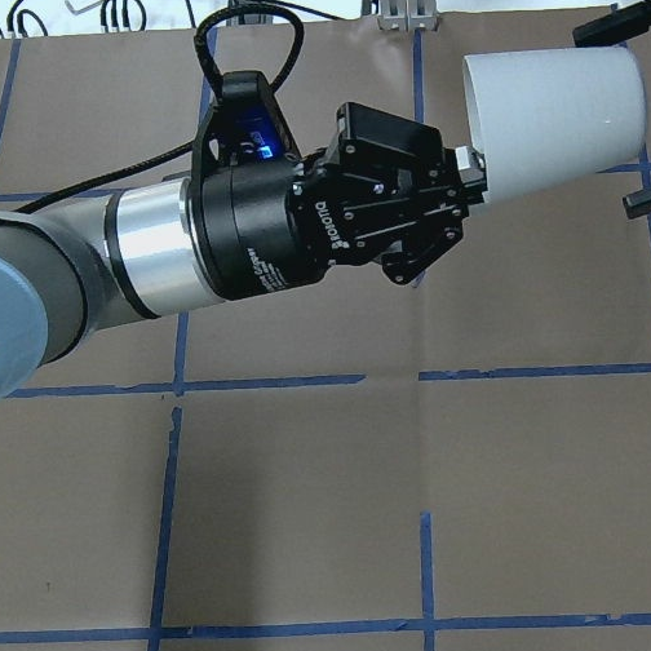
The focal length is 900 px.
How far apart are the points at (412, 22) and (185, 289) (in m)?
0.671
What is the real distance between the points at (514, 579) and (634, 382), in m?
0.225
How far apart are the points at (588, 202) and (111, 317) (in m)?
0.586
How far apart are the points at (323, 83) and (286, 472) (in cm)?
47.5
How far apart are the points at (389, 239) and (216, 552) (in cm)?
42.0
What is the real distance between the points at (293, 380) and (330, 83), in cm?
37.9
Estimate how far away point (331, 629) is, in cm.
78.8
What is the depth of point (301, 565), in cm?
81.1
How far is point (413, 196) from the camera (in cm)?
48.7
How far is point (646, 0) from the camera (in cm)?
44.6
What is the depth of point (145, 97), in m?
1.050
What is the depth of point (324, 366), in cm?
89.6
